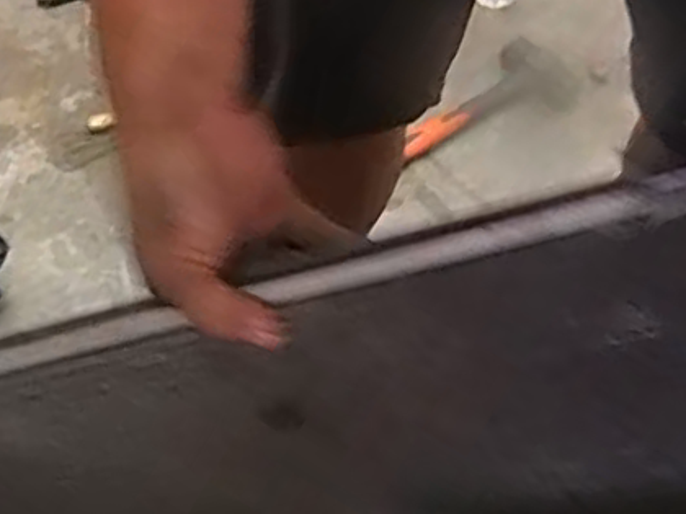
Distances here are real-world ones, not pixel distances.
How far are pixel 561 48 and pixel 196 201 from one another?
1147 millimetres

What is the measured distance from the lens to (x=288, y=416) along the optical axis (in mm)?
542

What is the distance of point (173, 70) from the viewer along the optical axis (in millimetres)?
442

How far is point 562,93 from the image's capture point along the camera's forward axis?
1468 millimetres

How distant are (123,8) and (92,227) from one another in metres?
0.857

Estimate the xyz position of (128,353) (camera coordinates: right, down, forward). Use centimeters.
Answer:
(-11.3, 5.0, 50.3)

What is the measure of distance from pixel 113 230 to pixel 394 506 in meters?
0.745

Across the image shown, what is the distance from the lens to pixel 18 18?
149.8 cm

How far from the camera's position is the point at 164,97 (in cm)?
44.1

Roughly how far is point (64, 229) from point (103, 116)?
203 mm

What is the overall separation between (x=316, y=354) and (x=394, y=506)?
14.7 centimetres

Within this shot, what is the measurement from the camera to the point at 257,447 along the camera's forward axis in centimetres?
55.6

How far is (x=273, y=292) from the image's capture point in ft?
1.560

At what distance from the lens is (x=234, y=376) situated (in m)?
0.521

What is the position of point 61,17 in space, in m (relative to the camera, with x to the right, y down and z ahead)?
(-0.448, -0.381, 1.509)

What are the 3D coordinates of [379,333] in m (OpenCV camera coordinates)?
(0.018, 0.039, 0.498)

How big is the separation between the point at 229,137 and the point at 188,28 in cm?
5.5

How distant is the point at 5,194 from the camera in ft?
4.181
